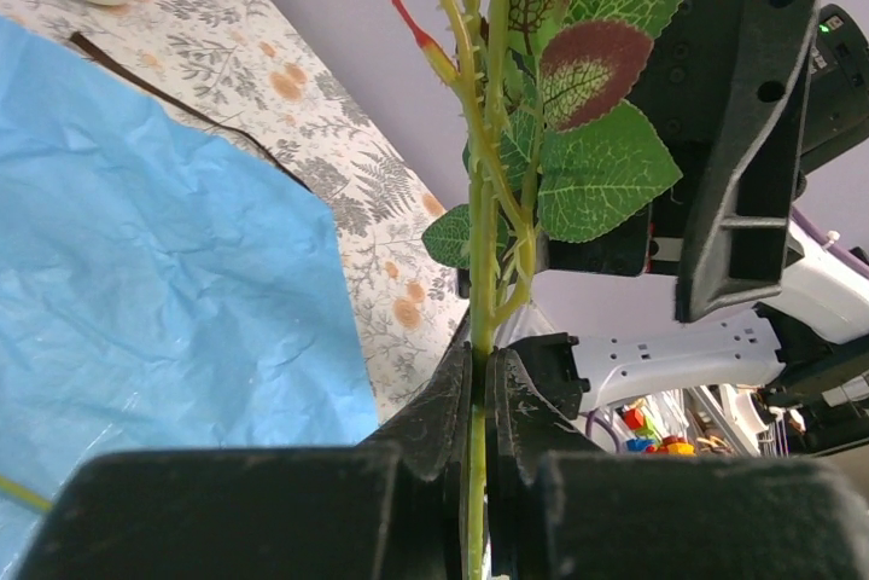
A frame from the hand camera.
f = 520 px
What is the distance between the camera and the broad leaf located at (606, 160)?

Approximately 4.6 in

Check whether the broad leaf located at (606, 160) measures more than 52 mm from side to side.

No

